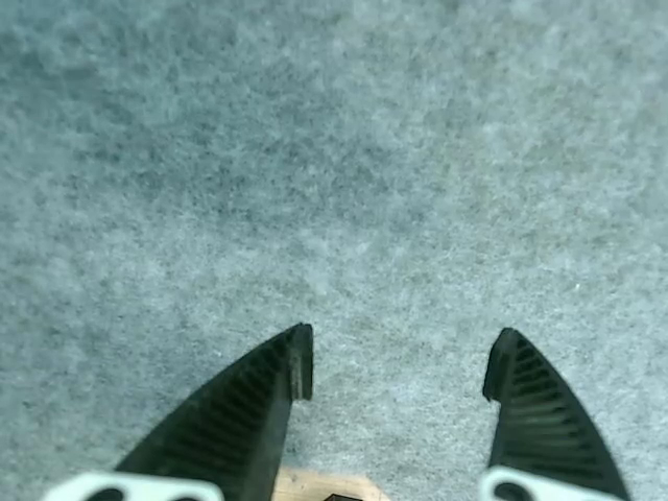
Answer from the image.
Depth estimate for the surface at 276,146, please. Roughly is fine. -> Close to 14 centimeters.
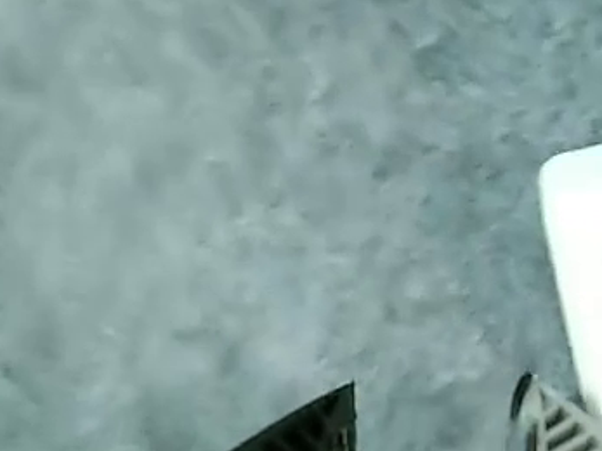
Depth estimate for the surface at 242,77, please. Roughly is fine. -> Close to 13 centimeters.
